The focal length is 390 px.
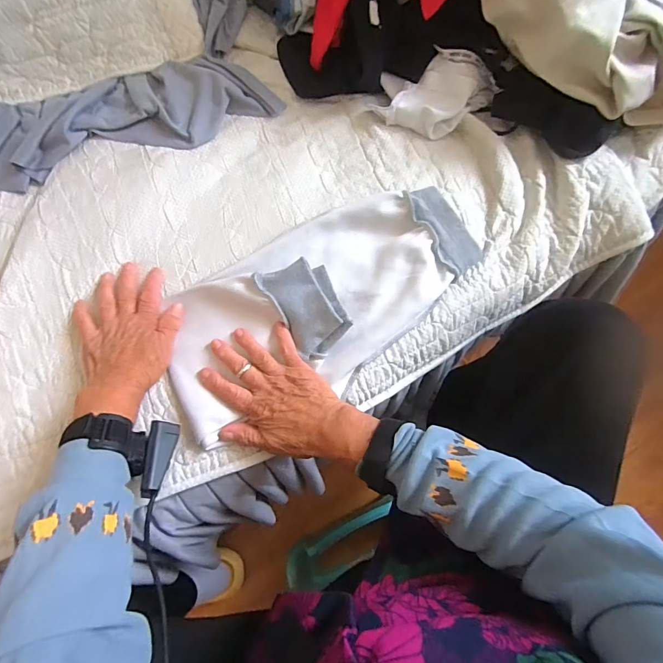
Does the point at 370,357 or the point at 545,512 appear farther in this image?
the point at 370,357

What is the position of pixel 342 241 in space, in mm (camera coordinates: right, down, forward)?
(14, -110, 480)

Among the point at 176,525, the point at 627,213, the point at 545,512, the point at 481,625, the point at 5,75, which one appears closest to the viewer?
the point at 481,625

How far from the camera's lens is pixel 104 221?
49.0 cm

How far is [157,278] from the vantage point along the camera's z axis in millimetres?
490

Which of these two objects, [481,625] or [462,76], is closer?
[481,625]

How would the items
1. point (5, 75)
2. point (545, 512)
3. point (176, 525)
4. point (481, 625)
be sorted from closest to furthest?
point (481, 625) → point (545, 512) → point (176, 525) → point (5, 75)

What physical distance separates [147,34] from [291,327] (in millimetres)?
486

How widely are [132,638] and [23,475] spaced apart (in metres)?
0.242

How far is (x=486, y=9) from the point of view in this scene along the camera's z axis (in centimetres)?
47.7

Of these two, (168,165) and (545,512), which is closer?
(545,512)

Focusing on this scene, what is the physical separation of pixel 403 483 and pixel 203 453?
0.744ft

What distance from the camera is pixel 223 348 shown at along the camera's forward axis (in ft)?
1.452

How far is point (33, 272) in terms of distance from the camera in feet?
1.544

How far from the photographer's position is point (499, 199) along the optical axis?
1.652ft

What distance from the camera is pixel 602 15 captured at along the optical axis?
0.422 m

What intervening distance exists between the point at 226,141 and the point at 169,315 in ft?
0.835

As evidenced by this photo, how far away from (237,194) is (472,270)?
320 mm

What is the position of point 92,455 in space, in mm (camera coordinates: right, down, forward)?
(-206, 107, 340)

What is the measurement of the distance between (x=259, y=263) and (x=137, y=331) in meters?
0.159

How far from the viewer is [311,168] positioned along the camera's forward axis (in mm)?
540

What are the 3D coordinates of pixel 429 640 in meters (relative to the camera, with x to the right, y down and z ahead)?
(0.060, 0.188, 0.240)

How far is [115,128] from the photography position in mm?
520
